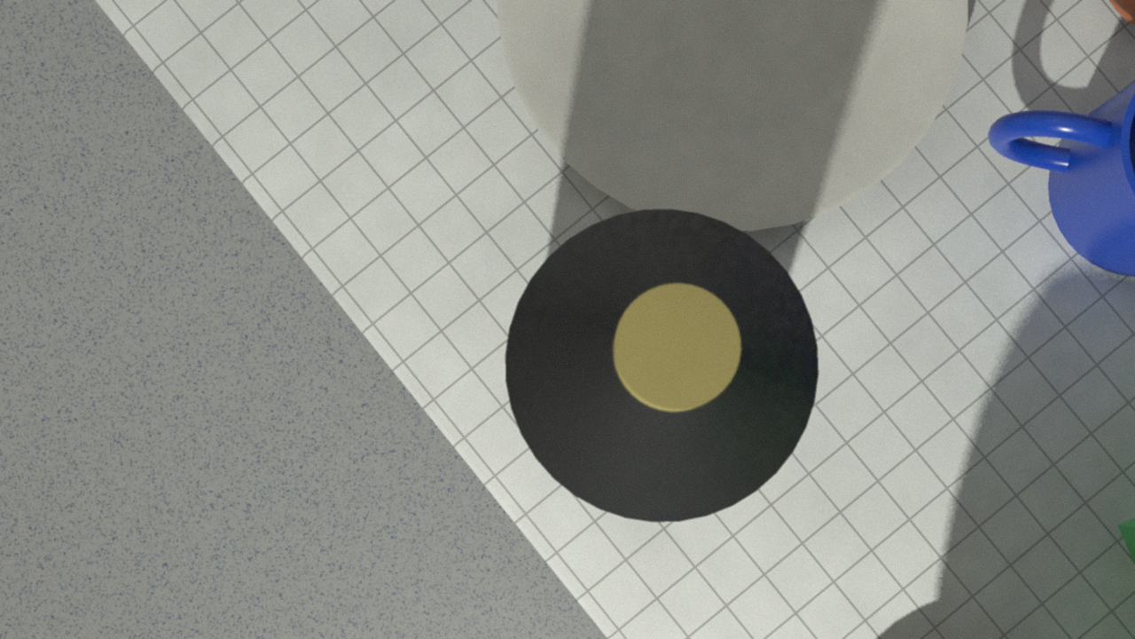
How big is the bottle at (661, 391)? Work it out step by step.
True size ≈ 8.7 cm
Edges: (661, 209), (661, 521)
Size in the image = 521 − 209 = 312 px
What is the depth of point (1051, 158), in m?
0.730
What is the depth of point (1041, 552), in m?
0.746
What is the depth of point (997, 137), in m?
0.701
